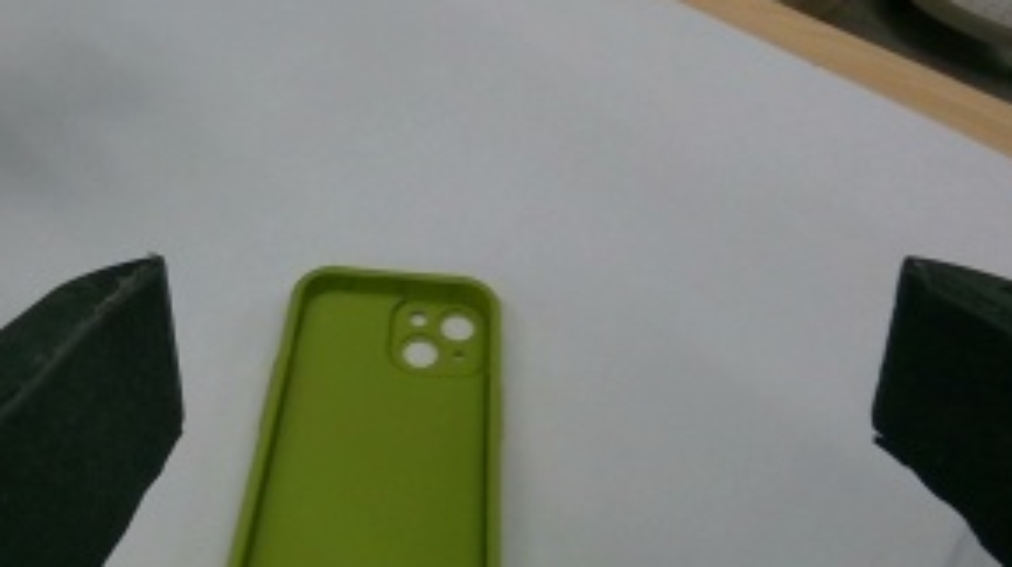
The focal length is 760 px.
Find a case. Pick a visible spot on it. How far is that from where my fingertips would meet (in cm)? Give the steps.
Where the fingertips would meet: at (516, 281), depth ~ 11.2 cm
Case: at (372, 488), depth ~ 23.5 cm
Forward = object depth - fingertip depth = 23.5 - 11.2 = 12.3 cm
Right of the fingertips ~ -3.5 cm
Down from the fingertips ~ 7.1 cm
Straight-line distance = sqrt(forward**2 + right**2 + down**2) = sqrt(12.3**2 + (-3.5)**2 + 7.1**2) = 14.6 cm
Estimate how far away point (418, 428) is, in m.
0.251
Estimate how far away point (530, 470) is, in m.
0.245
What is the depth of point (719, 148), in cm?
37.3
